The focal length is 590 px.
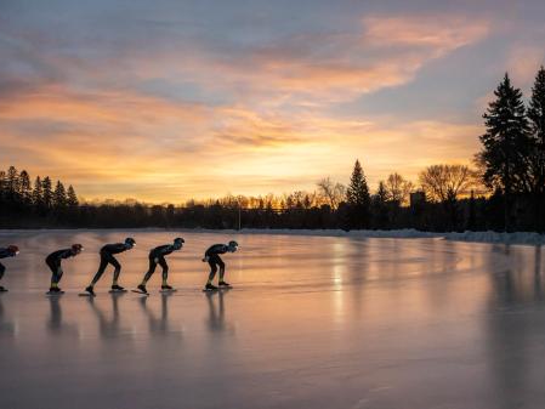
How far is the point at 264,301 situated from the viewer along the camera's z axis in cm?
1163

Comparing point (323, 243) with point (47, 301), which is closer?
point (47, 301)

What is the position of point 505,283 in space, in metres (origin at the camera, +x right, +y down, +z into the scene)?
(5.88, 1.99, 14.91)

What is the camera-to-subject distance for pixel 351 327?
8.67 meters

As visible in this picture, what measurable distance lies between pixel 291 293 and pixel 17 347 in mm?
6802

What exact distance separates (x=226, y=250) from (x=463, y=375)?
8024 mm

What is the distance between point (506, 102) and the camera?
55691 millimetres

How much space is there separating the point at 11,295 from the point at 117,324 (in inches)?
193

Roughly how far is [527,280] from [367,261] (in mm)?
8886

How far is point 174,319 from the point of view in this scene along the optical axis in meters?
9.32

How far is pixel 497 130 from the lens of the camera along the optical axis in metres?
55.9

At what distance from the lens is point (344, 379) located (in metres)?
5.68

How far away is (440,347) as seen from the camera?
7.16 m

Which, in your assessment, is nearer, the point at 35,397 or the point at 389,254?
the point at 35,397

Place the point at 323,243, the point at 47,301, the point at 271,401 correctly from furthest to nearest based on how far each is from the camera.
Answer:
the point at 323,243, the point at 47,301, the point at 271,401

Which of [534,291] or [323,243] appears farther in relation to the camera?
[323,243]

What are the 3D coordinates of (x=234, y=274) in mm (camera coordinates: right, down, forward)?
(-1117, 2095, 17670)

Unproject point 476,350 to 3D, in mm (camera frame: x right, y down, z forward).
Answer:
(2415, 1725, 7004)

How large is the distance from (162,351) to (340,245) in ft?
111

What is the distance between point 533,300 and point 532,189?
157 ft

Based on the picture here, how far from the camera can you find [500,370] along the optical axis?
6.00m

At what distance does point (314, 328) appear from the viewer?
8.55 meters

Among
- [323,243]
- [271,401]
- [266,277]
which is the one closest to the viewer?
[271,401]
